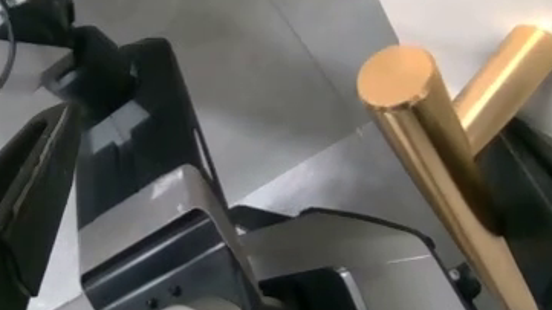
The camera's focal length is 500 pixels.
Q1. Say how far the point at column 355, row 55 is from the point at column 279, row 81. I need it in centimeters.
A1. Close to 13.0 cm.

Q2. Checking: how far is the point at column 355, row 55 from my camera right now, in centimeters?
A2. Close to 81.4 cm.

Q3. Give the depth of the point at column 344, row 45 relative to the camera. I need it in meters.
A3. Its depth is about 0.790 m.

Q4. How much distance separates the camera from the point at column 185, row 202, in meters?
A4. I'd estimate 0.433 m.

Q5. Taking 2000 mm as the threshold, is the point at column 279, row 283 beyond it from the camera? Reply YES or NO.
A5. NO

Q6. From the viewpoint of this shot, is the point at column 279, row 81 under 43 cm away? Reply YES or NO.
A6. NO

